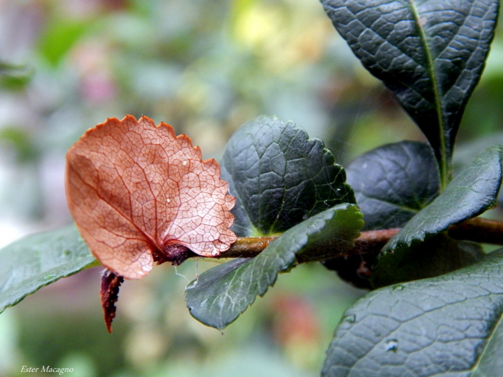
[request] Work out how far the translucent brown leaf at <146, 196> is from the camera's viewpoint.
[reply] approx. 0.098 m
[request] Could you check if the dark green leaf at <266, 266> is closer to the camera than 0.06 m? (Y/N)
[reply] N
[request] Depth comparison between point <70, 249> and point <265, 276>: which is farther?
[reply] point <70, 249>
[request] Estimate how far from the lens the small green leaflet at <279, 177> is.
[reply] approx. 0.102 m
